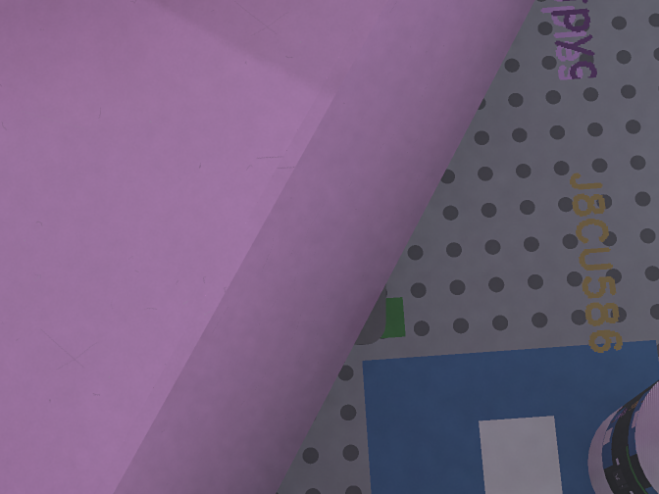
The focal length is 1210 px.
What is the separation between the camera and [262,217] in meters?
0.295

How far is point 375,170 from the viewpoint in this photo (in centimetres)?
40.9

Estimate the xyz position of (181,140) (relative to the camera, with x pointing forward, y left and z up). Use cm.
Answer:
(30.2, 3.7, 2.7)

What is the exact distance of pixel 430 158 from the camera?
53.1 centimetres

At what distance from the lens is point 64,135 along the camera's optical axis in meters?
0.304

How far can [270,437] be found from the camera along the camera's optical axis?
1.539 ft

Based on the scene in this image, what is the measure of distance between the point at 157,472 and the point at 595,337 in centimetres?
31.8

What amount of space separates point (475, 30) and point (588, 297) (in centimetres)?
16.9

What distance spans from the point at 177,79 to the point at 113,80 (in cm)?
1.7

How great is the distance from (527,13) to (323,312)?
0.817 feet

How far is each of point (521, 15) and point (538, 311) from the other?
0.148 meters

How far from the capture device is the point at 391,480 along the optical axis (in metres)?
0.567

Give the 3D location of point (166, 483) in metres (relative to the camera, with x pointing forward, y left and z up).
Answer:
(0.329, 0.044, -0.065)

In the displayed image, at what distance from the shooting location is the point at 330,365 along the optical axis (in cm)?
53.9

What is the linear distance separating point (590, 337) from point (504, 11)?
16.3 centimetres

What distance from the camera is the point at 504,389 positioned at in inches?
22.66

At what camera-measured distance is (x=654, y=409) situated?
43.0cm

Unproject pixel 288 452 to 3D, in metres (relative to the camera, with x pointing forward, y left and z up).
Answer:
(0.543, 0.018, -0.092)
